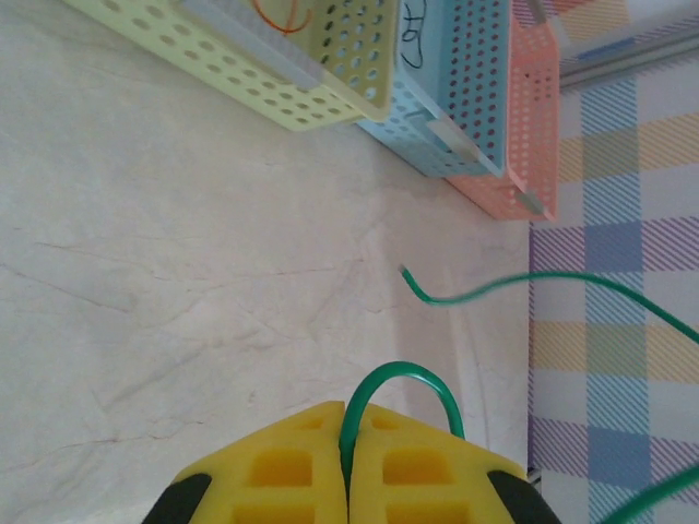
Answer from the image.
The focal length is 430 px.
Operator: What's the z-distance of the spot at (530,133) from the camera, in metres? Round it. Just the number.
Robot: 0.65
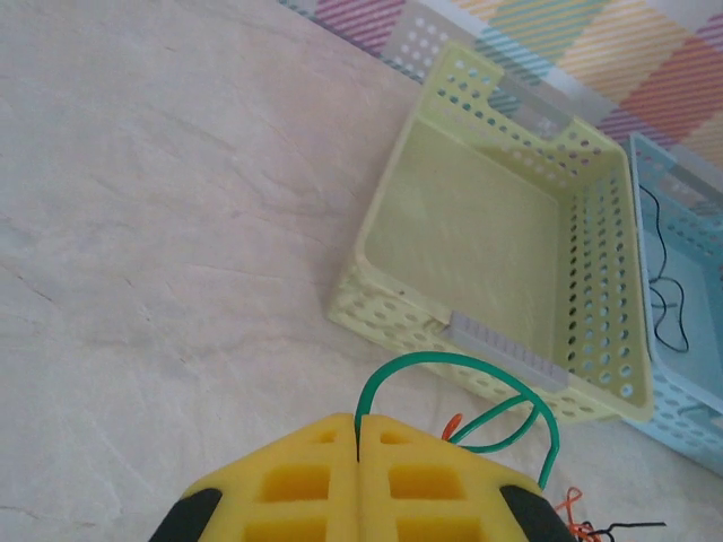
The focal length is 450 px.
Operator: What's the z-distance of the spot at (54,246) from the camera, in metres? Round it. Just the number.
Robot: 0.26
